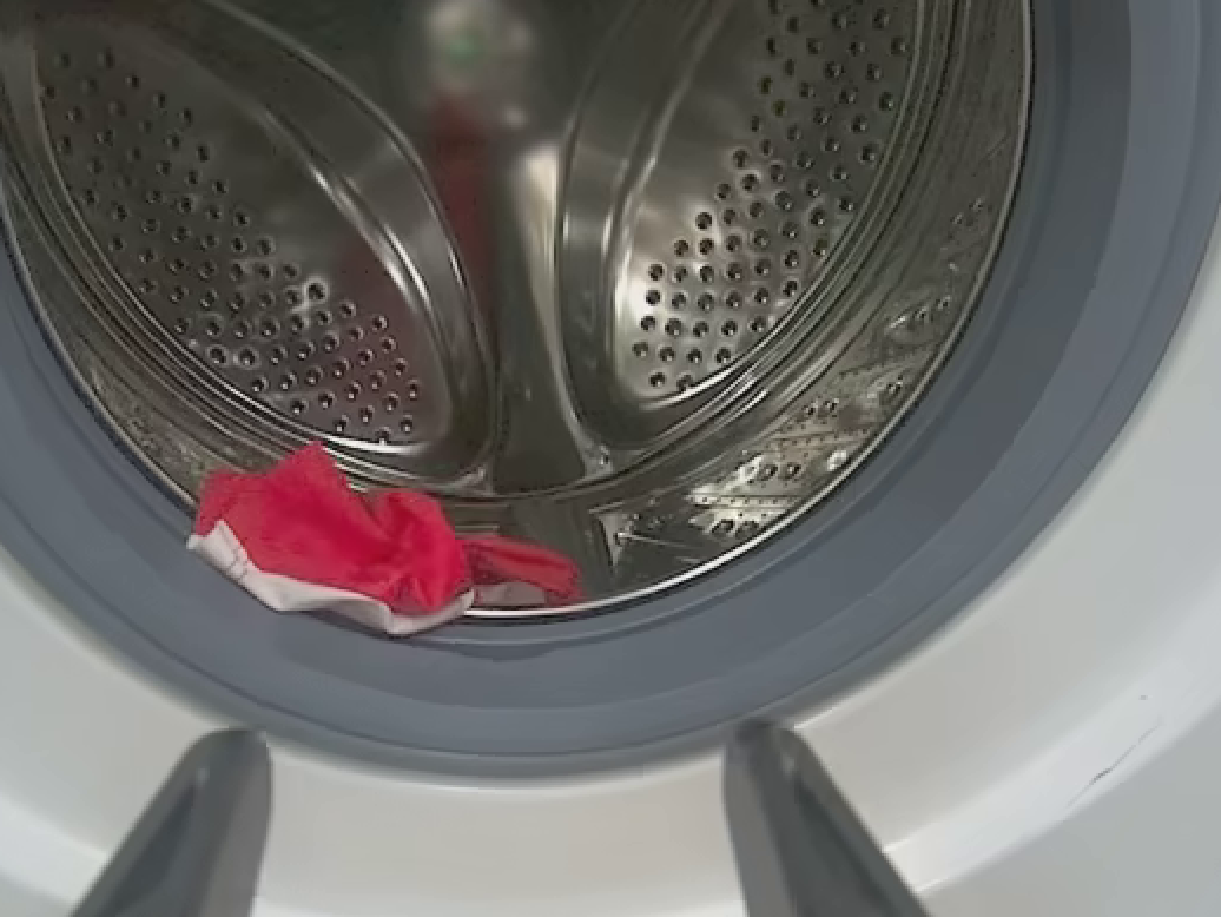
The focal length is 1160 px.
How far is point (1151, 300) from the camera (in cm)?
29.0
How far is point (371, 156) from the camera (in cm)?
60.8
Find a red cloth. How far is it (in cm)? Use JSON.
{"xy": [309, 541], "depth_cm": 39.2}
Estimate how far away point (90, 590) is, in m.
0.324
